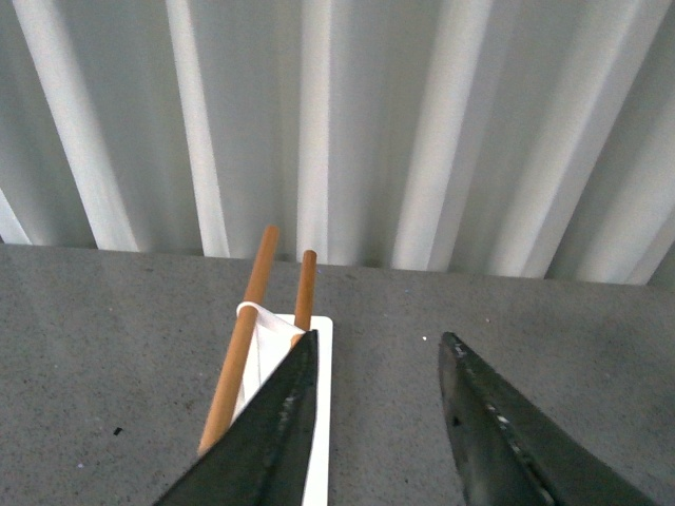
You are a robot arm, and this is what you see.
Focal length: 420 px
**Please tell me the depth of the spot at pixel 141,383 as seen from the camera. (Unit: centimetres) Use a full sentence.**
The camera's distance to the spot at pixel 141,383 comes out to 43.3 cm.

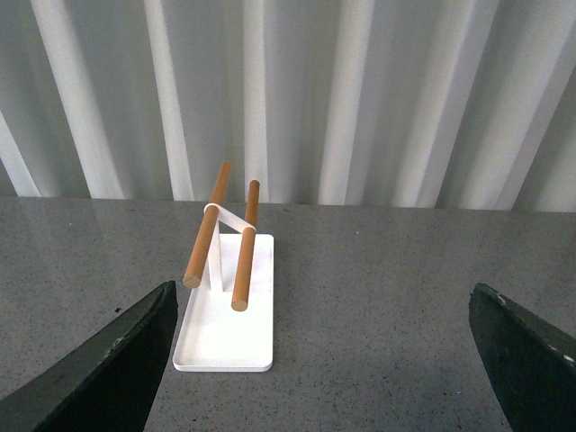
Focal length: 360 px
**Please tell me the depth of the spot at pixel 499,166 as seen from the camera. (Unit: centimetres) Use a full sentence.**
The camera's distance to the spot at pixel 499,166 comes out to 66.7 cm.

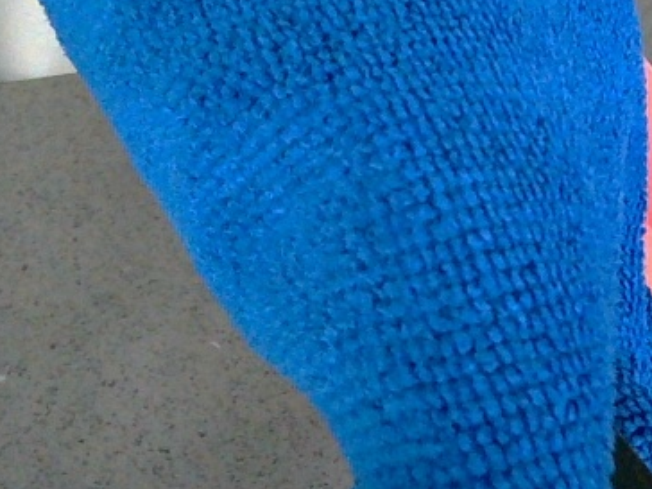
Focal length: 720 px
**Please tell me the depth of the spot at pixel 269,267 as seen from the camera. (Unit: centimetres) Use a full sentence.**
The camera's distance to the spot at pixel 269,267 comes out to 7.8 cm.

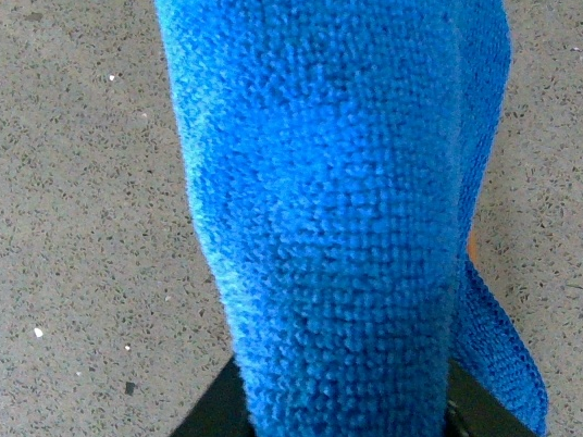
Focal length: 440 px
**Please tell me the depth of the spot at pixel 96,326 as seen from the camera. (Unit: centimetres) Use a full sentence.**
The camera's distance to the spot at pixel 96,326 comes out to 26.1 cm.

